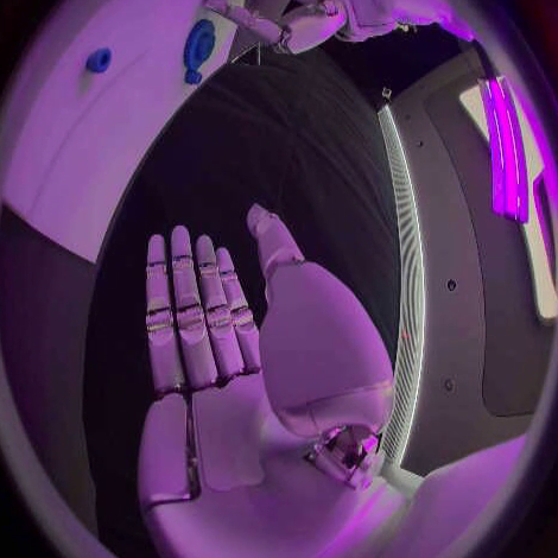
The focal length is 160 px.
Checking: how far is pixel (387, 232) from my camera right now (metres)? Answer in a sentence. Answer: The image puts pixel (387, 232) at a depth of 1.27 metres.
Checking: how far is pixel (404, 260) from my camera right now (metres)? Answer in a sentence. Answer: The image puts pixel (404, 260) at a depth of 1.38 metres.
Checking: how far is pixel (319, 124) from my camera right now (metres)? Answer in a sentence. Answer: The image puts pixel (319, 124) at a depth of 0.88 metres.
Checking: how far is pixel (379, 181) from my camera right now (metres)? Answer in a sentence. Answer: The image puts pixel (379, 181) at a depth of 1.31 metres.
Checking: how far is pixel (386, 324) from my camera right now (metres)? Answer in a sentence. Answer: The image puts pixel (386, 324) at a depth of 1.13 metres.
